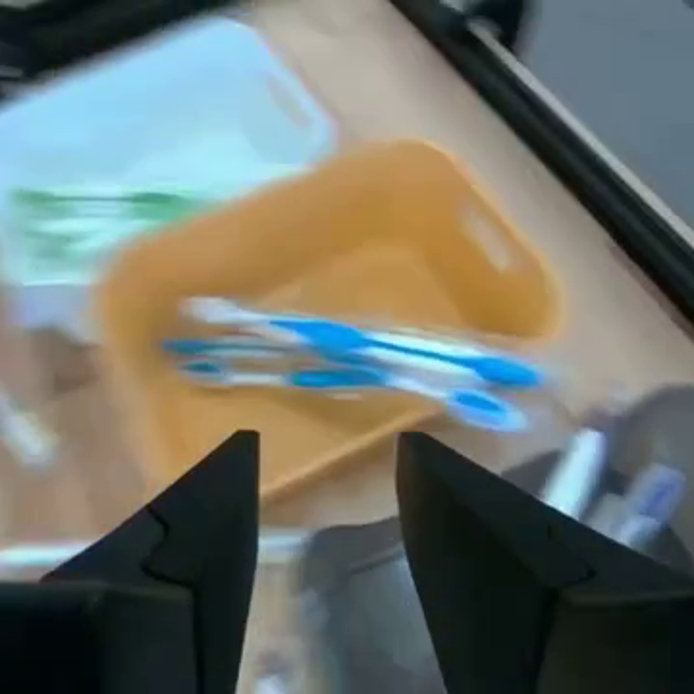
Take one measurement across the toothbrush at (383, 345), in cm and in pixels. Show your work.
True size ≈ 18.5 cm
Endpoints: (184, 307), (541, 376)
Apparent size = √((541 − 184)² + (376 − 307)²) = 364 px
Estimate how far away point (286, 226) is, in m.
0.351
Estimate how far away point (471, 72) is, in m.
0.456
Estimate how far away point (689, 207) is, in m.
1.221
